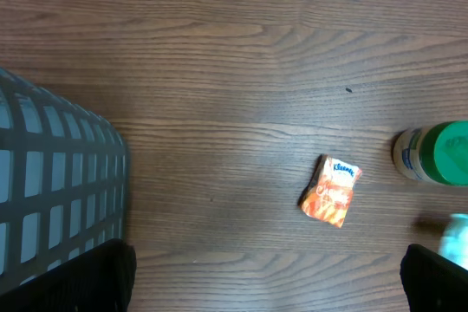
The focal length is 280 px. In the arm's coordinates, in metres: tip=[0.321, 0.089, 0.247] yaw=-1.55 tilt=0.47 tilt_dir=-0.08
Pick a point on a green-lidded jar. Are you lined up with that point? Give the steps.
Green-lidded jar: at (445, 152)
Where the gripper would land: (254, 186)
Gap right in the image: about 0.186 m
Gap up in the image: about 0.043 m
Image right, in the arm's axes = (cos(yaw), sin(yaw)) = (cos(-1.55), sin(-1.55)) = (0.021, -1.000)
Image up, in the arm's axes = (-sin(yaw), cos(yaw)) = (1.000, 0.021)
Move = gap right * image right + gap up * image up = 0.186 * (0.021, -1.000) + 0.043 * (1.000, 0.021) = (0.047, -0.185) m
New position = tip + move = (0.321, 0.089) + (0.047, -0.185) = (0.368, -0.096) m
Length of the move = sqrt(0.047^2 + (-0.185)^2) = 0.191 m
Lined up (within 0.02 m)? 0.191 >= 0.02, so no
